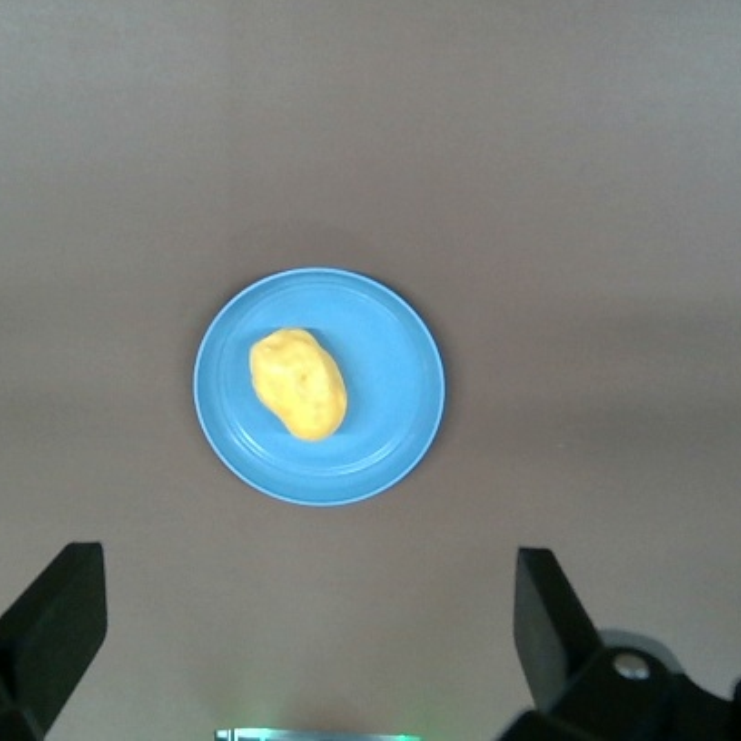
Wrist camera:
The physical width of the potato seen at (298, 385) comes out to 5.9 cm.
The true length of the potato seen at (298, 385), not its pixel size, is 8.7 cm.
